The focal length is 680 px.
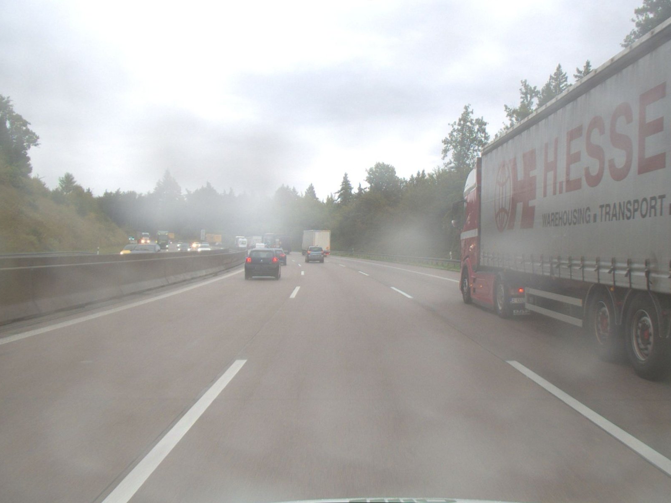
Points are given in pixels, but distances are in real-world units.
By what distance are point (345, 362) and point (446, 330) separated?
13.3ft

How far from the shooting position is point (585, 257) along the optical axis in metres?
10.0

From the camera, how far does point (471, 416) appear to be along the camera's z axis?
6.21m

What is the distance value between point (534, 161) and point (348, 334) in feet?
15.5

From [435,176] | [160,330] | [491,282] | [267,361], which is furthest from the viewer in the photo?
[435,176]

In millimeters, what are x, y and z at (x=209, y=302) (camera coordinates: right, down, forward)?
(-3510, 1337, 19020)

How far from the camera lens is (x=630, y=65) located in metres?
8.56

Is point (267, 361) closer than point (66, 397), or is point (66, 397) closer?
point (66, 397)

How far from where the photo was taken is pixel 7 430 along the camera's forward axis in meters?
5.83

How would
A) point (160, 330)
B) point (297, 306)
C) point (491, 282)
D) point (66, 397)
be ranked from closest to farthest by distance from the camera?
point (66, 397) → point (160, 330) → point (491, 282) → point (297, 306)

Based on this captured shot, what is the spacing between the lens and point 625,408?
6.49 m

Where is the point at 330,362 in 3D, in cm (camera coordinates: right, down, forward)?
(-7, 143, 921)

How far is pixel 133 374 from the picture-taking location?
326 inches

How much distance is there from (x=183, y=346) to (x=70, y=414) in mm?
4142

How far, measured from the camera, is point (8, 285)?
44.5ft

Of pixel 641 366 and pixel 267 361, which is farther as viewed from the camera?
pixel 267 361

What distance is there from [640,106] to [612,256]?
1.91 m

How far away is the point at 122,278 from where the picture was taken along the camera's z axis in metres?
21.2

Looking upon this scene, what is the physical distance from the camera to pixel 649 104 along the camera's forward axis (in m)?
7.92

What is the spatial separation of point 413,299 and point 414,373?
11.6 metres

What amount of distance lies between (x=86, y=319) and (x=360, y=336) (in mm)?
6378

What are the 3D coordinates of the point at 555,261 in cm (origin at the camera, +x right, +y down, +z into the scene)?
(377, 16, 1145)

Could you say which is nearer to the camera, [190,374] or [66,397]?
[66,397]
